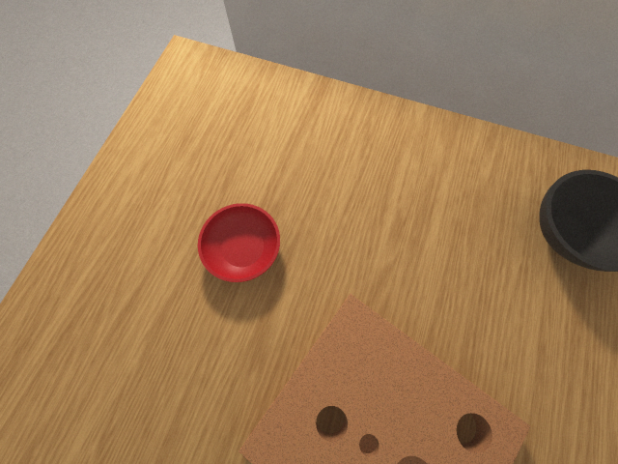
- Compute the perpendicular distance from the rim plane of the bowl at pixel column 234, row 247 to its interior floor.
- 1.9 centimetres
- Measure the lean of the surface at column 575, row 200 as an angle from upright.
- 40°
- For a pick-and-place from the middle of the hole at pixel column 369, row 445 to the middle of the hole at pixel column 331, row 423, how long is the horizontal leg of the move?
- 3.3 centimetres
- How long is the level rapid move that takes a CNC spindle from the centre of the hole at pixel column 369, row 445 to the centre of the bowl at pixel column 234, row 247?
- 21.0 centimetres
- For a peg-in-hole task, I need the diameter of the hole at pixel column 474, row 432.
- 2.9 centimetres
